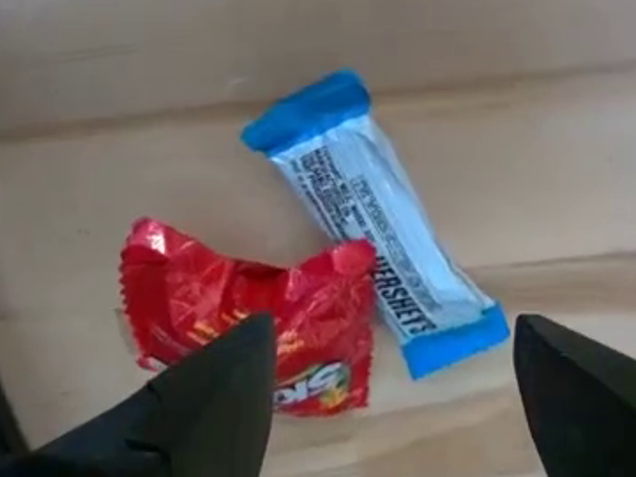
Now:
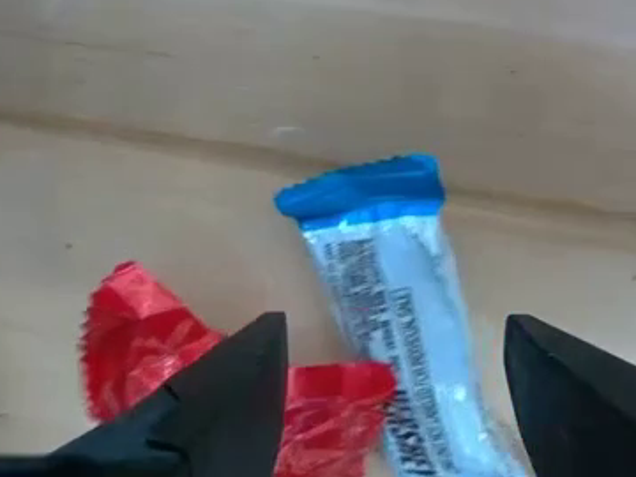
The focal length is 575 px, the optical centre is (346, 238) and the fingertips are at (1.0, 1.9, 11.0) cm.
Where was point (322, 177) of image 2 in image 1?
[272, 109]
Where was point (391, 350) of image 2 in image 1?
[364, 227]
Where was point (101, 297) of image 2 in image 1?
[129, 252]
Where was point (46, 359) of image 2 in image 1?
[92, 333]
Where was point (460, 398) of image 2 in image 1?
[427, 250]
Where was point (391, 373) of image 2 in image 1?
[369, 245]
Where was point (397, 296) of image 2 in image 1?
[355, 184]
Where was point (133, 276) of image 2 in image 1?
[149, 228]
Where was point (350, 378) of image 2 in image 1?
[338, 260]
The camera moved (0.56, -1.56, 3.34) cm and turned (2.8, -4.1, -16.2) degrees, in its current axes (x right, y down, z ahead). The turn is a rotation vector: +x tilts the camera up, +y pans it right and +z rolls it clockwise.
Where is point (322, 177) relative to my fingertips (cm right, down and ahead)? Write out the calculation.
Match in image 1: (272, 109)
Lens distortion: small
With the camera's turn undone = (272, 109) rotated by (-2.8, 4.1, 16.2) degrees = (348, 129)
Disparity in y = 129 - 177 = -48 px
Pixels from centre = 129 - 238 = -109 px
Depth = (focal length × move down - pixels from centre × move ahead) / disparity = (575 × (-1.56) - (-109) × 3.34) / (-48) = (-897 - (-364.06)) / (-48) = -532.94 / (-48) = 11.1 cm
Right of the camera = (x - centre x) × depth / focal length = (322 - 346) × 11.1 / 575 = -0.5 cm
Down from the camera = (y - centre y) × depth / focal length = (177 - 238) × 11.1 / 575 = -1.2 cm
From the fingertips = (right, down, depth) - fingertips = (-0.5, -1.2, 11.1) - (1.0, 1.9, 11.0) = (-1.5, -3.1, 0.1) cm
Is that point where the fingertips would close? no
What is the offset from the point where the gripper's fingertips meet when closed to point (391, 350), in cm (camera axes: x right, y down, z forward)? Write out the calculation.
Match in image 1: (364, 227)
Lens distortion: small
With the camera's turn undone = (364, 227) rotated by (-2.8, 4.1, 16.2) degrees = (403, 266)
Disparity in y = 266 - 350 = -84 px
Pixels from centre = 266 - 238 = 28 px
Depth = (focal length × move down - pixels from centre × move ahead) / disparity = (575 × (-1.56) - 28 × 3.34) / (-84) = (-897 - 93.52) / (-84) = -990.52 / (-84) = 11.8 cm
Right of the camera = (x - centre x) × depth / focal length = (391 - 346) × 11.8 / 575 = 0.9 cm
Down from the camera = (y - centre y) × depth / focal length = (350 - 238) × 11.8 / 575 = 2.3 cm
From the fingertips = (right, down, depth) - fingertips = (0.9, 2.3, 11.8) - (1.0, 1.9, 11.0) = (-0.1, 0.4, 0.8) cm
Is that point where the fingertips would close? maybe
